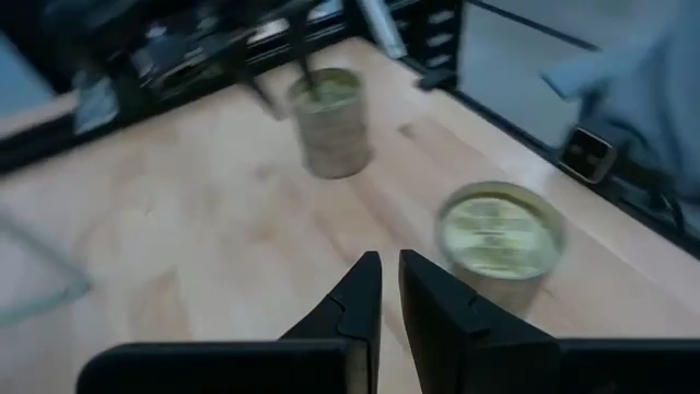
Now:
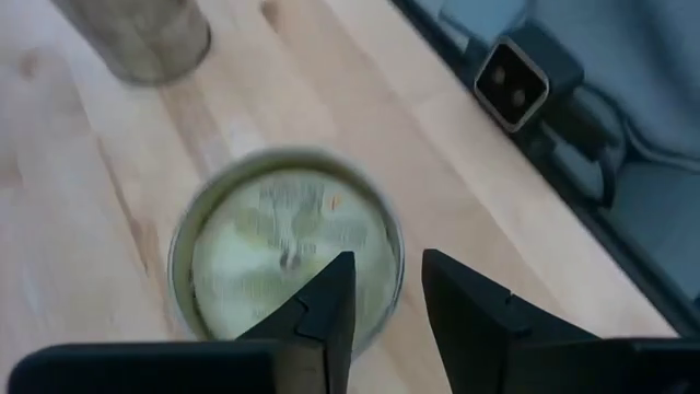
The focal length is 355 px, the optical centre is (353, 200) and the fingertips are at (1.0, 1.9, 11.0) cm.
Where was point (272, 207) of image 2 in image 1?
[473, 216]
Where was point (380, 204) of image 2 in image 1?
[535, 209]
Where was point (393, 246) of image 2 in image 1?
[552, 227]
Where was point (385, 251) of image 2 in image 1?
[546, 235]
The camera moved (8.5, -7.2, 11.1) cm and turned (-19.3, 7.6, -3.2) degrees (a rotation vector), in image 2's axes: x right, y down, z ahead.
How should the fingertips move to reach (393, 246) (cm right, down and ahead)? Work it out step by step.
In image 1: (552, 227)
Lens distortion: small
With the camera's turn undone = (552, 227) rotated by (19.3, -7.6, 3.2) degrees = (500, 117)
Disparity in y = 117 - 246 = -129 px
Pixels from centre = 117 - 200 = -83 px
Depth = (focal length · move down - pixels from centre · move ahead) / disparity = (355 · (-7.2) - (-83) · 11.1) / (-129) = (-2556 - (-921.3)) / (-129) = -1634.7 / (-129) = 12.7 cm
Right of the camera = (x - centre x) · depth / focal length = (393 - 353) · 12.7 / 355 = 1.4 cm
Down from the camera = (y - centre y) · depth / focal length = (246 - 200) · 12.7 / 355 = 1.6 cm
From the fingertips = (right, down, depth) - fingertips = (1.4, 1.6, 12.7) - (1.0, 1.9, 11.0) = (0.4, -0.3, 1.7) cm
Is that point where the fingertips would close? no
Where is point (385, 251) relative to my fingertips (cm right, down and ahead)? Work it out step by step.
In image 1: (546, 235)
Lens distortion: small
With the camera's turn undone = (546, 235) rotated by (19.3, -7.6, 3.2) degrees = (493, 124)
Disparity in y = 124 - 251 = -127 px
Pixels from centre = 124 - 200 = -76 px
Depth = (focal length · move down - pixels from centre · move ahead) / disparity = (355 · (-7.2) - (-76) · 11.1) / (-127) = (-2556 - (-843.6)) / (-127) = -1712.4 / (-127) = 13.5 cm
Right of the camera = (x - centre x) · depth / focal length = (385 - 353) · 13.5 / 355 = 1.2 cm
Down from the camera = (y - centre y) · depth / focal length = (251 - 200) · 13.5 / 355 = 1.9 cm
From the fingertips = (right, down, depth) - fingertips = (1.2, 1.9, 13.5) - (1.0, 1.9, 11.0) = (0.2, 0.0, 2.5) cm
Is that point where the fingertips would close? no
